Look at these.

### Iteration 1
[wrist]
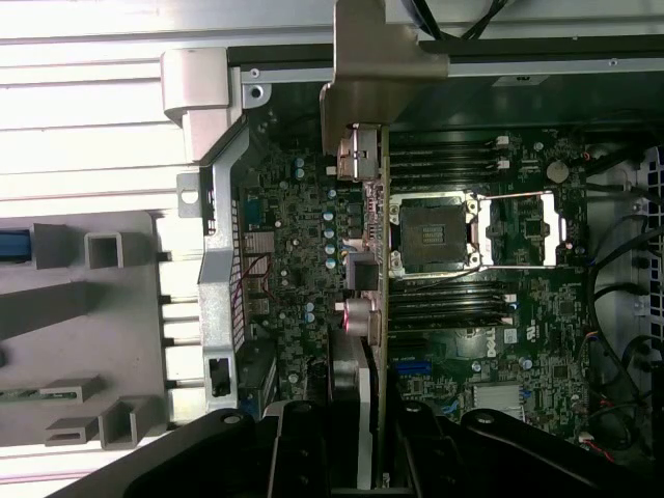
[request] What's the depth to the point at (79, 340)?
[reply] About 36.5 centimetres from the camera.
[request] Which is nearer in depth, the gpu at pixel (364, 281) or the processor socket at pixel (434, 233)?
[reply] Looks like the gpu.
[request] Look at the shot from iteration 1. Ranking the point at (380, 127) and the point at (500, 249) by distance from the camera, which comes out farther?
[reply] The point at (500, 249), it's more distant.

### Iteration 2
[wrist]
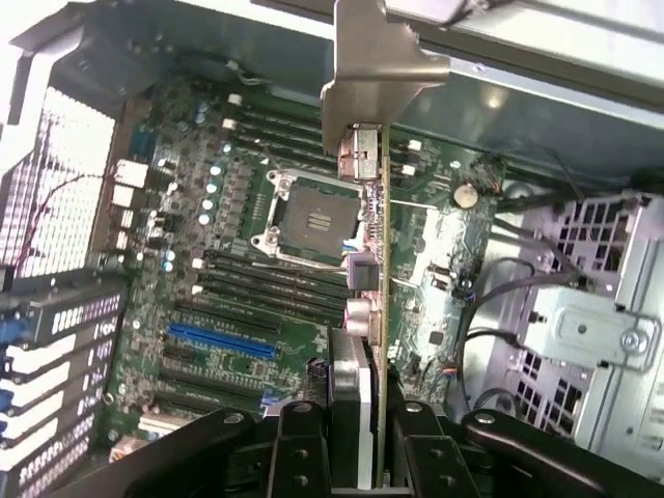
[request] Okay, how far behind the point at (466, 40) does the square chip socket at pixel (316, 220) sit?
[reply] Roughly 15.1 centimetres farther from the camera.
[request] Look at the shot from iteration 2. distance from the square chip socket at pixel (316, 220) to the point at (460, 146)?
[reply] 13.5 centimetres or so.

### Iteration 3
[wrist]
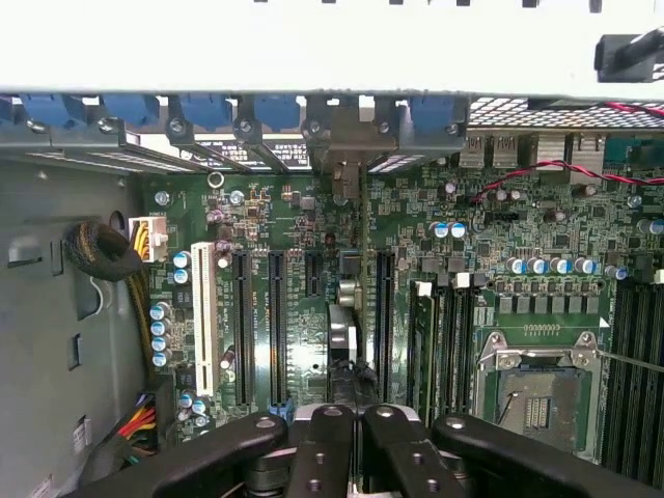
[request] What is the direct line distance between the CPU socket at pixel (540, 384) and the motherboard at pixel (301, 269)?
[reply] Just about 16.0 centimetres.
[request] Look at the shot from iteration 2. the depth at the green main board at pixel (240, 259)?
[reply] The camera is 34.0 centimetres from the green main board at pixel (240, 259).
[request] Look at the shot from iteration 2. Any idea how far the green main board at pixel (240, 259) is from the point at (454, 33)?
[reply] ~22.8 centimetres
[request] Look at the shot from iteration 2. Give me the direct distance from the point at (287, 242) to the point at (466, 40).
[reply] 20.3 centimetres
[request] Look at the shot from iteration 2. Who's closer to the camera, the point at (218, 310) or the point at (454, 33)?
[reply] The point at (454, 33) is in front.
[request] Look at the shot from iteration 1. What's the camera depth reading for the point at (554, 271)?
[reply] 36.7 centimetres.
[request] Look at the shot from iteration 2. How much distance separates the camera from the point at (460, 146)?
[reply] The camera is 34.1 centimetres from the point at (460, 146).
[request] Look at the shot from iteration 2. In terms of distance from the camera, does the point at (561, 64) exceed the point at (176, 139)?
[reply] No.
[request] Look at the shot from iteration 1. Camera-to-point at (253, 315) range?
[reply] The depth is 34.6 centimetres.
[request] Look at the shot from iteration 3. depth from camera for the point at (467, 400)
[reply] Estimated at 24.5 centimetres.
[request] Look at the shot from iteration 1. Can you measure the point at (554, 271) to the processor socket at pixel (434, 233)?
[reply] About 11.6 centimetres.
